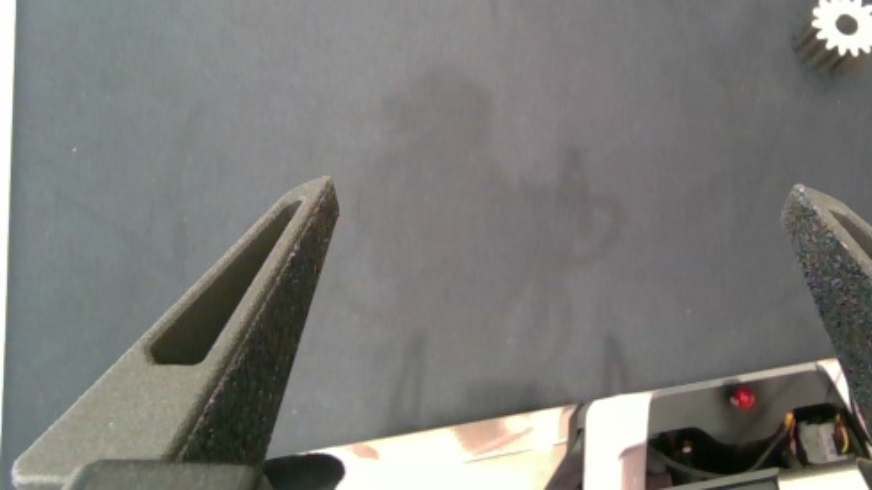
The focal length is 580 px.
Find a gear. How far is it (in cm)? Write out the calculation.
Location: (839, 38)
Opposite edges: (813, 17), (866, 52)
Apparent span = sqrt((866 - 813)^2 + (52 - 17)^2) = 64 px
Physical span ≈ 3.8 cm
Distance from the camera = focal length * physical span / apparent span = 580 * 3.8 / 64 = 34.4 cm
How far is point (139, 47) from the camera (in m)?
0.349
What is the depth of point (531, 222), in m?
0.336
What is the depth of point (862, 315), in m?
0.097
